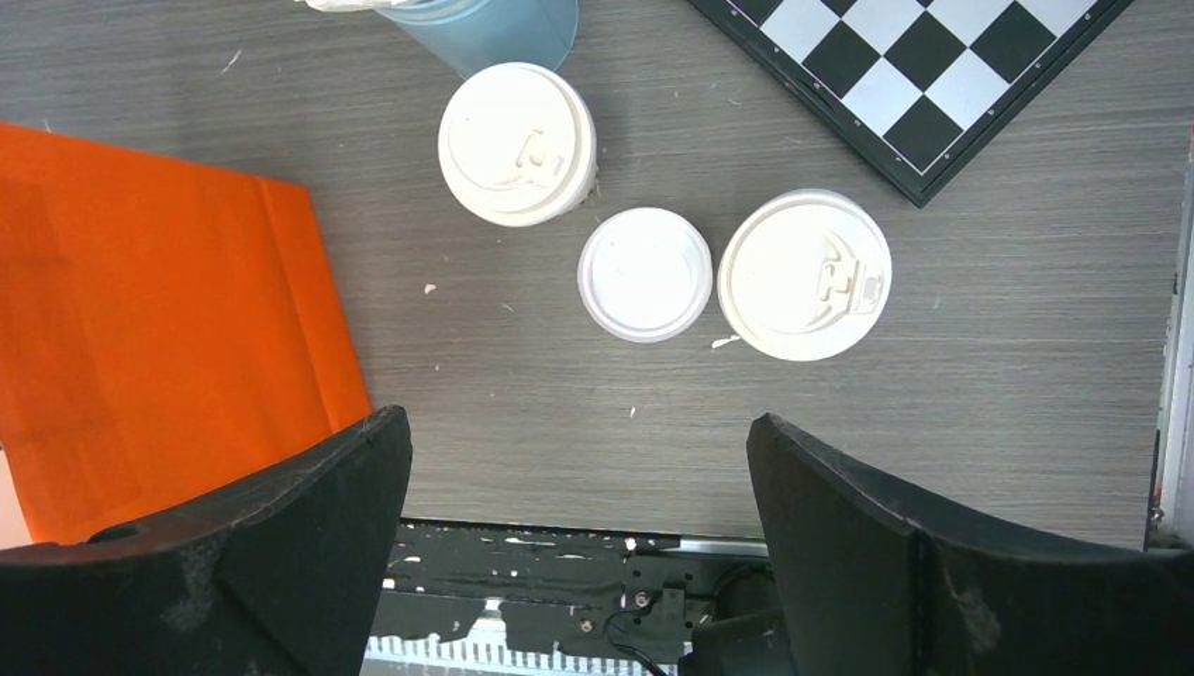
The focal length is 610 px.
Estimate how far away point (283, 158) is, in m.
0.485
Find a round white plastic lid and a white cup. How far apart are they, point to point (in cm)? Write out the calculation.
Round white plastic lid: pixel (806, 264), depth ≈ 31.6 cm
White cup: pixel (516, 126), depth ≈ 33.2 cm
Gap across the image ≈ 17.1 cm
Depth gap = 33.2 - 31.6 = 1.6 cm
Distance = sqrt(gap across the image^2 + depth gap^2) = sqrt(17.1^2 + 1.6^2) = 17.2 cm
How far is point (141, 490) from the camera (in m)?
0.291
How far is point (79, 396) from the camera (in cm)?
27.5
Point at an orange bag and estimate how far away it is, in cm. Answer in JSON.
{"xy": [180, 372], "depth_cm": 33.0}
